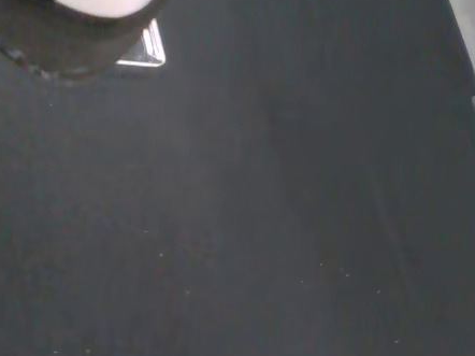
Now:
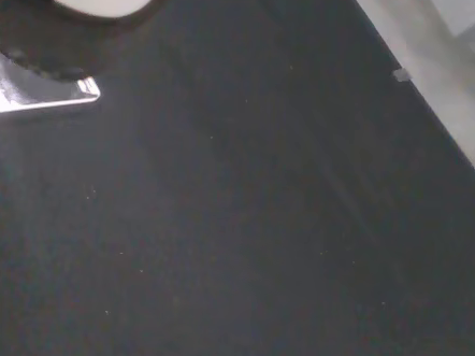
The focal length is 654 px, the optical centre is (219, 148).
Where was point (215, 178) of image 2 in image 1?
[259, 174]
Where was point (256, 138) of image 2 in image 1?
[311, 140]
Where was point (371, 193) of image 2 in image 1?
[414, 223]
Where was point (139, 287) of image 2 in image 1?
[153, 272]
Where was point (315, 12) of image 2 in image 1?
[408, 17]
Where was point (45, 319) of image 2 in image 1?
[51, 286]
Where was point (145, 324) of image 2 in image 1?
[150, 312]
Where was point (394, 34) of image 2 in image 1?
out of view
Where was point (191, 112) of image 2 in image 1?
[252, 99]
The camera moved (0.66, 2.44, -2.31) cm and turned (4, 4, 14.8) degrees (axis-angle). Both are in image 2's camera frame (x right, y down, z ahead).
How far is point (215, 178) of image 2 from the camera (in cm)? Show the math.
Match in image 1: (259, 174)
Lens distortion: small
Corrected for the turn = (259, 174) rotated by (-4, -4, -14.8) degrees = (225, 214)
Disparity in y = 214 - 178 = 36 px
Pixels from centre = 214 - 148 = 66 px
Depth = (focal length * move down - pixels from centre * move ahead) / disparity = (654 * 2.44 - 66 * (-2.31)) / 36 = (1595.76 - (-152.46)) / 36 = 1748.22 / 36 = 48.6 cm
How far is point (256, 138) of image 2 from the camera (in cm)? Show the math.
Match in image 1: (311, 140)
Lens distortion: small
Corrected for the turn = (311, 140) rotated by (-4, -4, -14.8) degrees = (266, 168)
Disparity in y = 168 - 138 = 30 px
Pixels from centre = 168 - 148 = 20 px
Depth = (focal length * move down - pixels from centre * move ahead) / disparity = (654 * 2.44 - 20 * (-2.31)) / 30 = (1595.76 - (-46.2)) / 30 = 1641.96 / 30 = 54.7 cm
